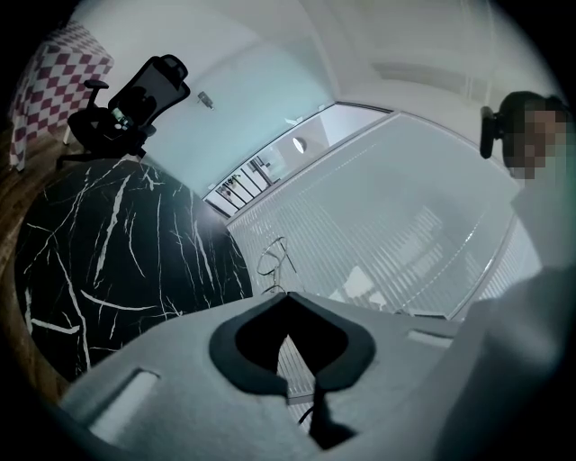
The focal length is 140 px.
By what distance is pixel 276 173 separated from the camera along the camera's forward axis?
2488 mm

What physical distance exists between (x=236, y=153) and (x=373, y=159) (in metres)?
1.531

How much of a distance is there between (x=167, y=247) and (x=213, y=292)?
209 millimetres

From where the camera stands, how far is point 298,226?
0.731 meters

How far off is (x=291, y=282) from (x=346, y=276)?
0.811 ft

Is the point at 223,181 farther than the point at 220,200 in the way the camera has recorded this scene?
No

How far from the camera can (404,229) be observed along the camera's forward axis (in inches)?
18.94

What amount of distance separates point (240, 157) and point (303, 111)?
102.6 centimetres

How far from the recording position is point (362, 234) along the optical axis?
0.562 metres

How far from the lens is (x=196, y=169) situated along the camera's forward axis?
4.763 feet

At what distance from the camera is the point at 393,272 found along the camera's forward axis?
436mm

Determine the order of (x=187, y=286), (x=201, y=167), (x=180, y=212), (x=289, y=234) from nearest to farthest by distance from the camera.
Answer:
1. (x=187, y=286)
2. (x=180, y=212)
3. (x=289, y=234)
4. (x=201, y=167)

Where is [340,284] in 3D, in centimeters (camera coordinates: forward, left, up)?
(50.8, -21.7, -22.9)

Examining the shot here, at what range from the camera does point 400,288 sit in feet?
1.306

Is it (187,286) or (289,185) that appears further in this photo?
(289,185)

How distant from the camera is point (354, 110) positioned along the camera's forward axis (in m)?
1.274

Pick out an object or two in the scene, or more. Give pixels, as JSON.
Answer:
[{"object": "wire glasses", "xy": [274, 258]}]

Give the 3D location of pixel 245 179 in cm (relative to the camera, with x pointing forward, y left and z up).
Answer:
(213.2, 70.0, 81.8)
